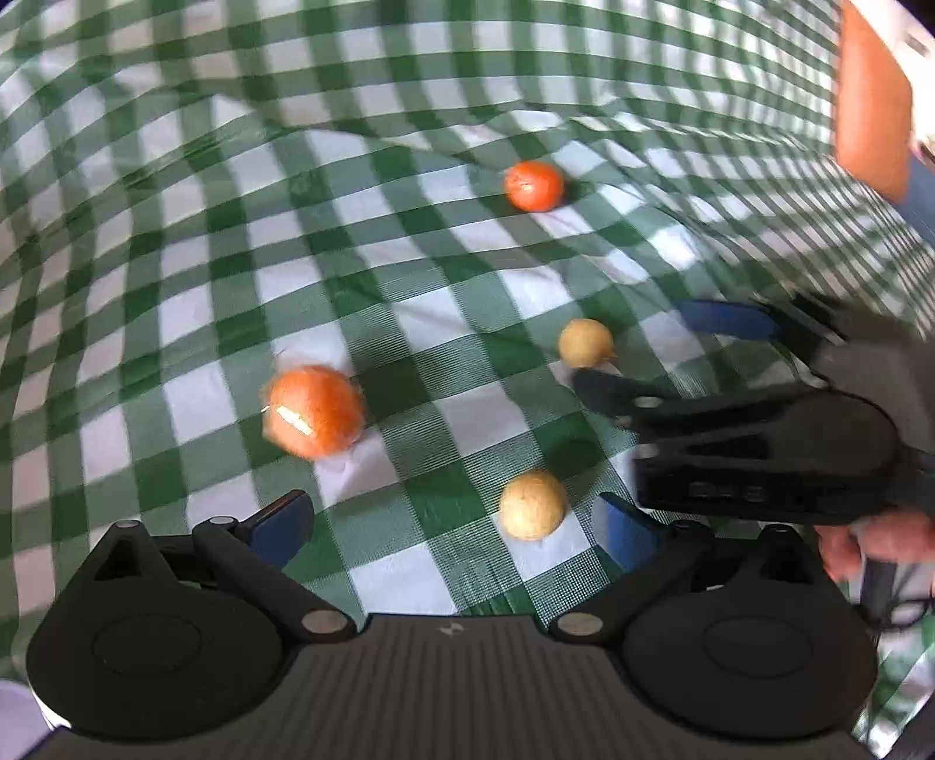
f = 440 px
> If a scanner bar swept this photo starting at its right side, which would it pass over sooner, the tan round fruit @ (533, 497) or the orange fruit @ (313, 415)?
The tan round fruit.
> Moving leftward in the image from the tan round fruit @ (533, 497), is the gripper heading toward or away from the orange fruit @ (313, 415)?
Toward.
